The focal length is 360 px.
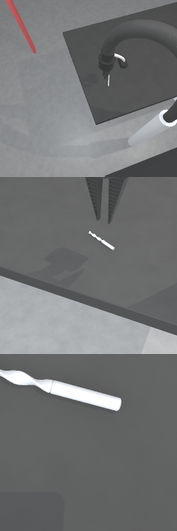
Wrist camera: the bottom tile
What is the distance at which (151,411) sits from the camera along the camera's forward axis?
186mm

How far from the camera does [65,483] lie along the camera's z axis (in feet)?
0.661

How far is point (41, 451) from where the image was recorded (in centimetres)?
19.3

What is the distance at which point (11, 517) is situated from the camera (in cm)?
20.9

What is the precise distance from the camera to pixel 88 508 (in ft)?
0.684

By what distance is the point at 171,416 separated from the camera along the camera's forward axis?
0.614ft

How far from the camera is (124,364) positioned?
0.576ft

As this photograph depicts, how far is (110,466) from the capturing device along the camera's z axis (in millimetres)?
198

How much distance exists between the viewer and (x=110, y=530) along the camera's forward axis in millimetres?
215
